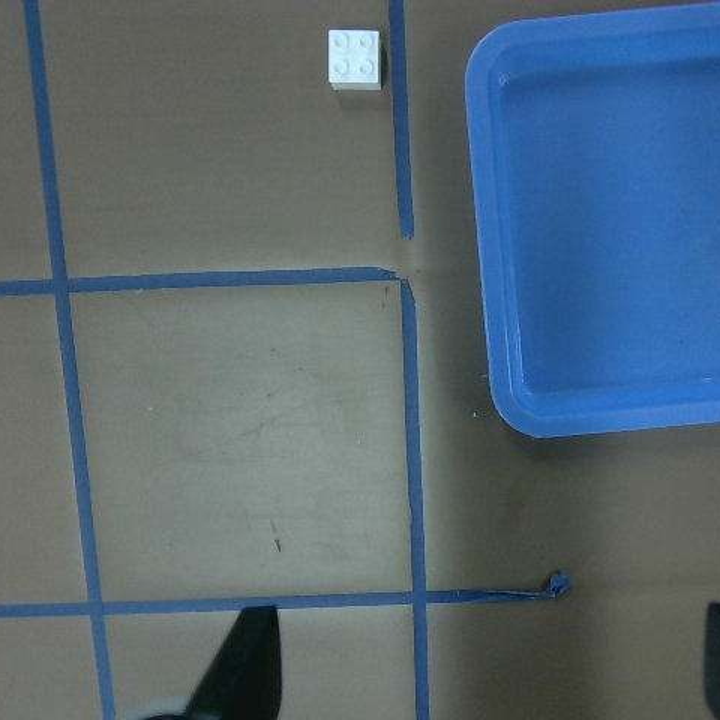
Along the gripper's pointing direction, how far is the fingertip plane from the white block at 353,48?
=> ~31.0 cm.
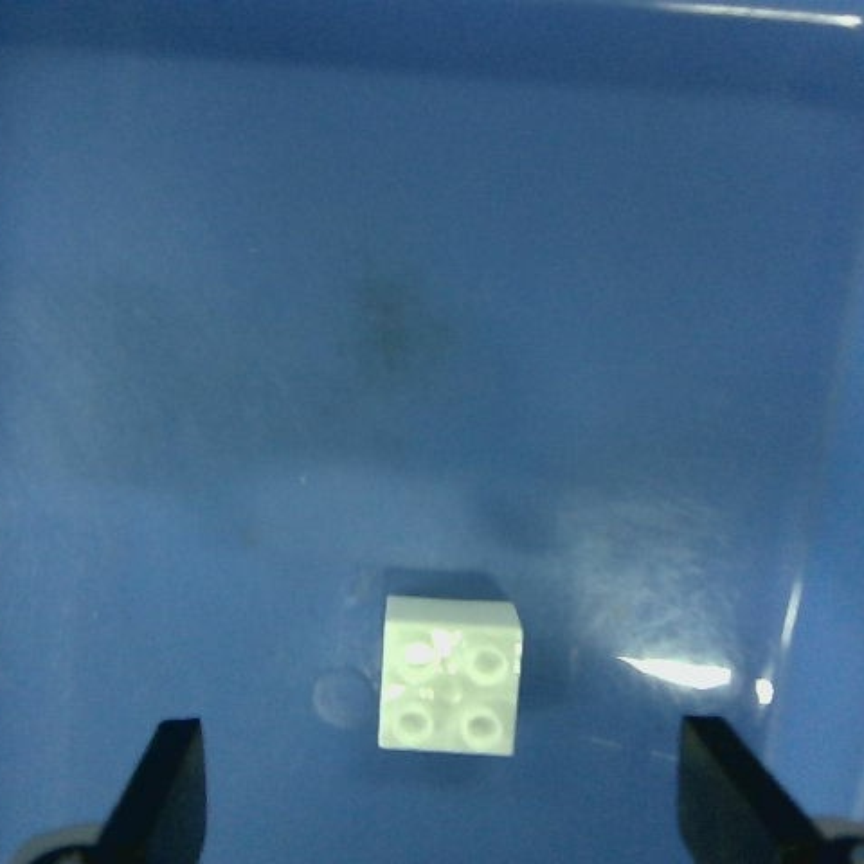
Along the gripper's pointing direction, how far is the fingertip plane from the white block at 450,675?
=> ~6.1 cm.
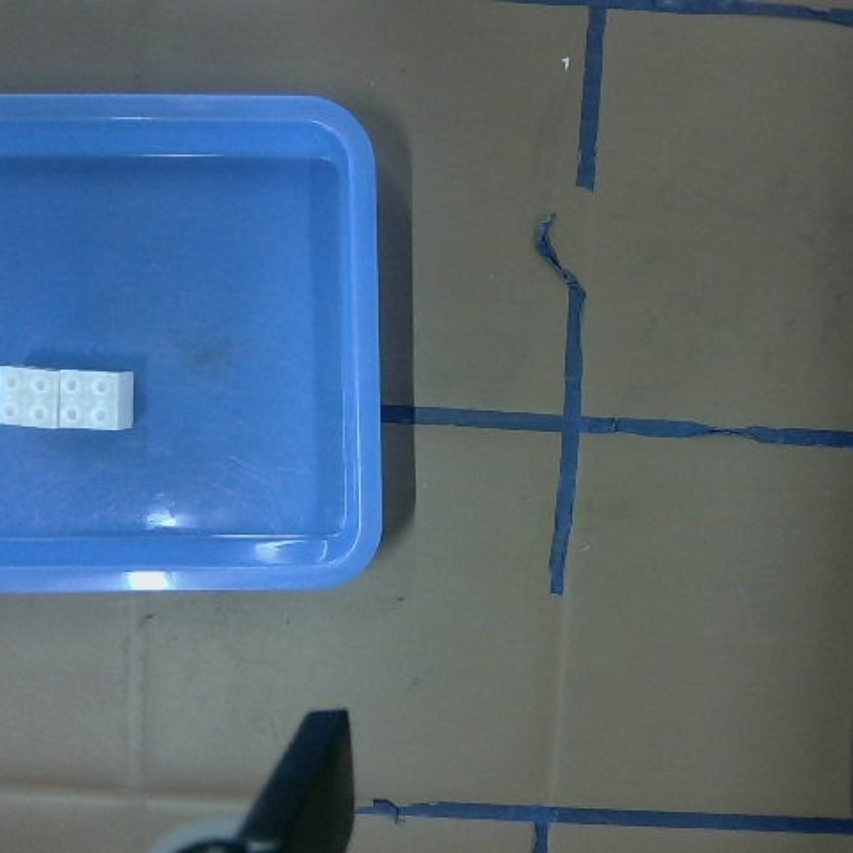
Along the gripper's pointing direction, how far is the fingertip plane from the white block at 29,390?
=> ~29.9 cm.
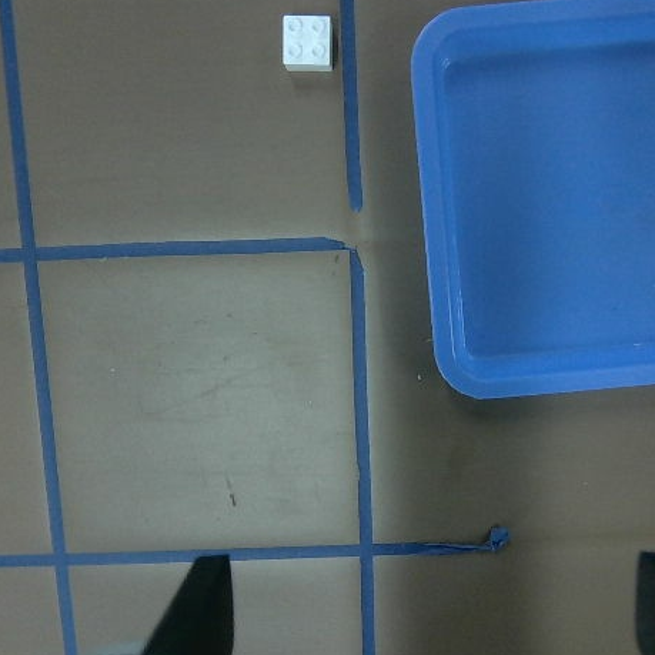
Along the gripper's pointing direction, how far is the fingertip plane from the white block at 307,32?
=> ~31.6 cm.
